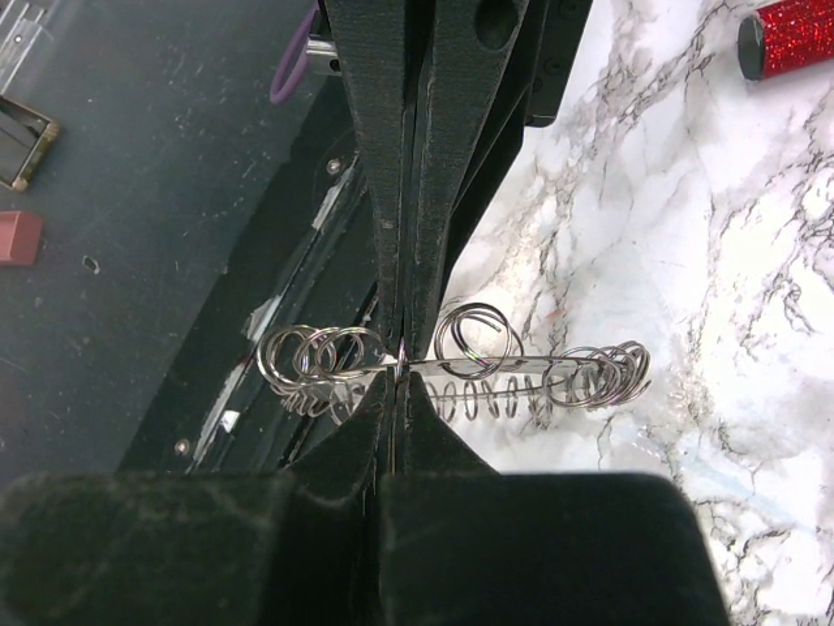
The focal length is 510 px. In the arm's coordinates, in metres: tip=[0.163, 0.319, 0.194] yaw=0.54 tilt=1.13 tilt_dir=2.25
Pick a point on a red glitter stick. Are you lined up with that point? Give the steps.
Red glitter stick: at (789, 35)
Spot straight below the gripper: (493, 412)
Error right in the picture ≈ 0.178 m
Error up in the picture ≈ 0.199 m
Picture right, in the arm's axes = (cos(yaw), sin(yaw)) = (cos(0.54), sin(0.54)) = (0.858, 0.514)
Picture up, in the arm's axes = (-sin(yaw), cos(yaw)) = (-0.514, 0.858)
Move = error right · picture right + error up · picture up = 0.178 · (0.858, 0.514) + 0.199 · (-0.514, 0.858) = (0.050, 0.262) m
Goal = tip + move = (0.163, 0.319) + (0.050, 0.262) = (0.213, 0.581) m
Distance to move = √(0.050² + 0.262²) = 0.267 m
Lined up (within 0.02 m)? 0.267 ≥ 0.02, so no
